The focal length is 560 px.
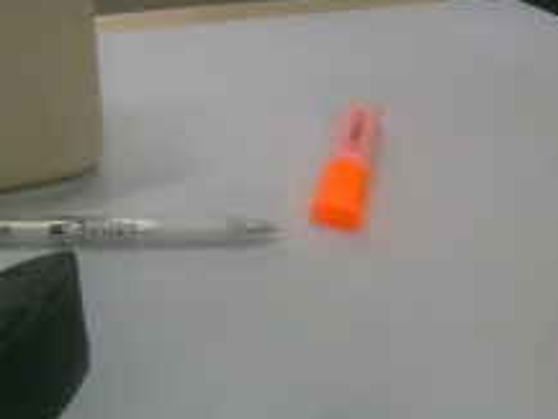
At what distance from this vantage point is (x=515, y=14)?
0.591 m

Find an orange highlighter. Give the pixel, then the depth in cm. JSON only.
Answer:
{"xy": [348, 168], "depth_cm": 28.5}

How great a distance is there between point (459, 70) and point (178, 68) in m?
0.220

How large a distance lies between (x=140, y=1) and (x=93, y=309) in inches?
60.89

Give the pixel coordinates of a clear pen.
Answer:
[99, 232]

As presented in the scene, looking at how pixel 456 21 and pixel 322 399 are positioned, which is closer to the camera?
pixel 322 399

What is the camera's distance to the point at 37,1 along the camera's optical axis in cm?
21.7

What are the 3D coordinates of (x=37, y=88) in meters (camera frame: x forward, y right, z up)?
(0.236, -0.101, 0.050)

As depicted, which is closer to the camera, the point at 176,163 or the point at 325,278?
the point at 325,278

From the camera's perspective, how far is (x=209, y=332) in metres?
0.207

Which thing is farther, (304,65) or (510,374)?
(304,65)

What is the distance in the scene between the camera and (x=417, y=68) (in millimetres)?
442

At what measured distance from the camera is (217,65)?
0.403 metres

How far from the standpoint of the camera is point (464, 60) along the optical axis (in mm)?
467

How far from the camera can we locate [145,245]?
9.52 inches

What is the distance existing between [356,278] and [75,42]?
0.155 metres

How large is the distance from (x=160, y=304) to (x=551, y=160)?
26.1cm

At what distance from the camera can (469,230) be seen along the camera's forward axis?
0.278 meters

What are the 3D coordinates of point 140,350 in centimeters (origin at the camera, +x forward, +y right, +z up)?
(19.7, -5.0, -5.1)
